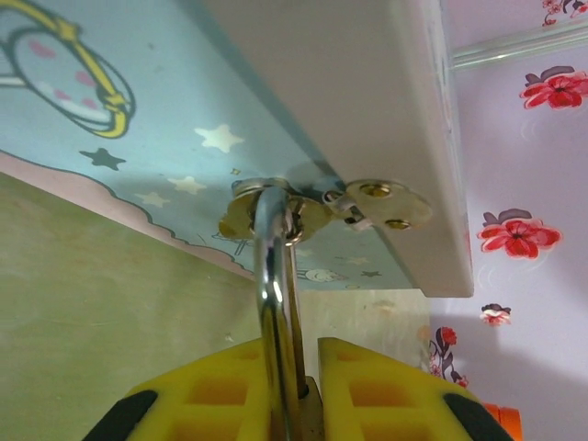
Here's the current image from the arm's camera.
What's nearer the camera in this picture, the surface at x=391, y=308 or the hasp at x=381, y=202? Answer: The hasp at x=381, y=202.
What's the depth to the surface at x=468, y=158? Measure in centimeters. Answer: Roughly 68.0 centimeters.
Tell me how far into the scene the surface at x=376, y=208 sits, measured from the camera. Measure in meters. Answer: Roughly 0.070 meters.
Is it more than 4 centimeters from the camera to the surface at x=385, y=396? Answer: Yes.
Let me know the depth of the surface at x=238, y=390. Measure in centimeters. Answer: Roughly 6.9 centimeters.
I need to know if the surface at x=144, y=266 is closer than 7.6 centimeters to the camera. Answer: No.
